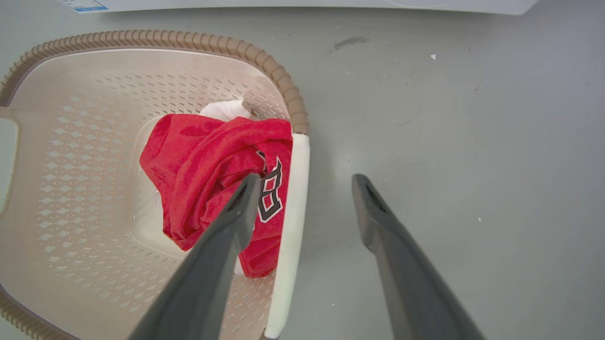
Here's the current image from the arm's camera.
**Any idea how far the jersey located at (203, 160) is from the spot at pixel (154, 221) in mm? Return JSON.**
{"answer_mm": 183}

**I want to know how far the jersey located at (203, 160) is from the camera. Answer in mm. Return JSON.**
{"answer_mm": 206}

**Tell me the distance from the viewpoint to the spot at pixel (375, 295). Answer in mm. Return JSON.**
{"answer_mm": 265}

**Estimate the distance between the camera and the spot at pixel (113, 174). Answer in mm. Return JSON.**
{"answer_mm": 310}

**So how far is the spot at pixel (113, 174) from the spot at pixel (322, 275) in mm? Return JSON.**
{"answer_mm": 305}

**camera to the spot at pixel (452, 175) distance pls
Answer in mm. Return JSON.**
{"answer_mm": 262}

